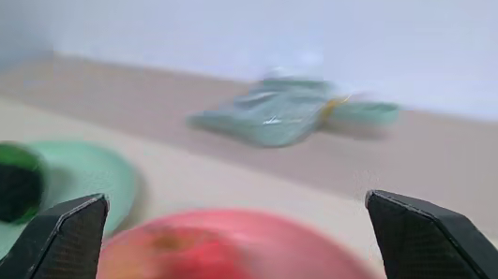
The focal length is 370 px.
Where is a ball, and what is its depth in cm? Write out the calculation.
Position in the image: (7, 176)
Edge pixels: (1, 220), (9, 142)
Span in the image = sqrt((9 - 1)^2 + (220 - 142)^2) = 78 px
Actual span ≈ 6.2 cm
Distance = focal length * actual span / span in the image = 370 * 6.2 / 78 = 29.4 cm
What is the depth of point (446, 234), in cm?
6.9
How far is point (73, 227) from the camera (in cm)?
7.7
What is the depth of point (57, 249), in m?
0.068
